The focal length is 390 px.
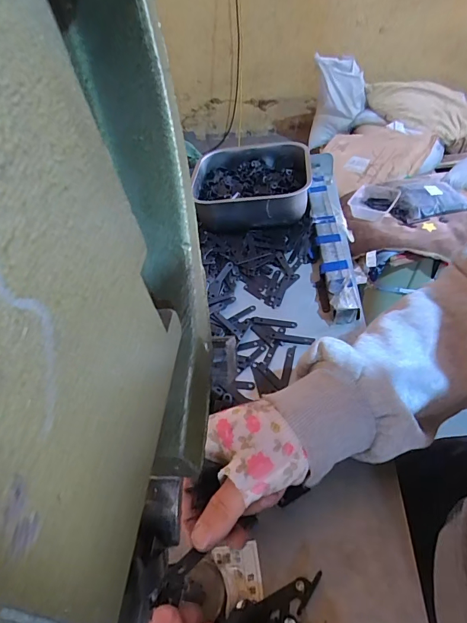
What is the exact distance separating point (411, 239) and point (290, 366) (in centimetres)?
69.2

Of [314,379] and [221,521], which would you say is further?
[314,379]

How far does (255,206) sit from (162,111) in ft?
1.306

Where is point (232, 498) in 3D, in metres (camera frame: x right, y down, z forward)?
(-0.001, 0.116, 0.248)

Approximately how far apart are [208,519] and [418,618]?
0.504ft

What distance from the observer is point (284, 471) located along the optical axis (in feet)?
0.814

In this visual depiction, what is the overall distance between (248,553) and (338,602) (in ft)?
0.227

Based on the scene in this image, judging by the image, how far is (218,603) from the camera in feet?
0.903

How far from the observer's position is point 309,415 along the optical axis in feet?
0.868

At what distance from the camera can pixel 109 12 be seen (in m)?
0.133

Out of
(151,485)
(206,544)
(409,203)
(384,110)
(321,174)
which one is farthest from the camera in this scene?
(384,110)

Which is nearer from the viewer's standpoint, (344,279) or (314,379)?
(314,379)

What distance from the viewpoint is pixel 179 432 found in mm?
177

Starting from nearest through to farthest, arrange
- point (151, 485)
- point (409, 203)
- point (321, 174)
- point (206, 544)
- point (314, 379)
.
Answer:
point (151, 485), point (206, 544), point (314, 379), point (321, 174), point (409, 203)

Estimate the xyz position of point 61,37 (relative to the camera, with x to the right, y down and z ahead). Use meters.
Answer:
(-0.058, -0.092, 0.132)

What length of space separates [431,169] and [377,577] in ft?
6.472

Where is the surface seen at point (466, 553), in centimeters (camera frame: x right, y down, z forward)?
(20.4, 21.2, 34.7)

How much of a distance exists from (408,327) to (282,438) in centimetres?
13.8

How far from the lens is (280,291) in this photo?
1.599 feet

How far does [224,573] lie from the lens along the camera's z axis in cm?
29.2

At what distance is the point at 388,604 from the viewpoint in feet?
0.875

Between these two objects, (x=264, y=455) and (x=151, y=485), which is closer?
(x=151, y=485)

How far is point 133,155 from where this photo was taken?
6.15 inches
